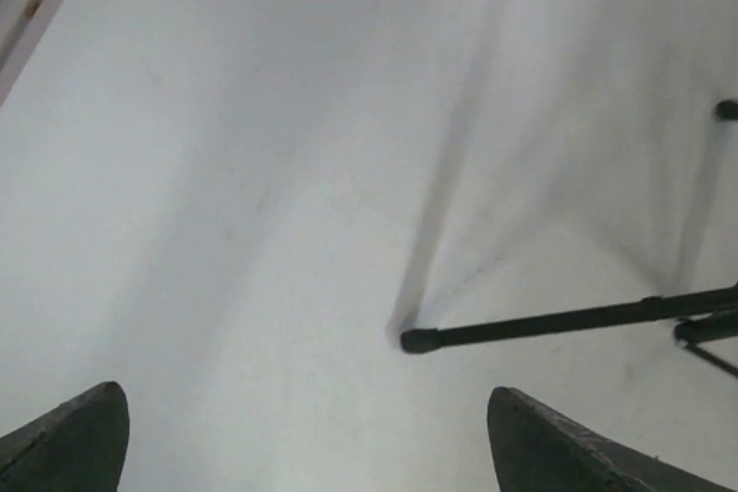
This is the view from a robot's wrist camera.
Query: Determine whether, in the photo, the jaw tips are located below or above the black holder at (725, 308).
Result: below
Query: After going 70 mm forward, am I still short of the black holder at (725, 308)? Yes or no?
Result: yes
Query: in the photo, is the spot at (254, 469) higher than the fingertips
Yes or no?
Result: no
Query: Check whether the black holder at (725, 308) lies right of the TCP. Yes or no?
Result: yes
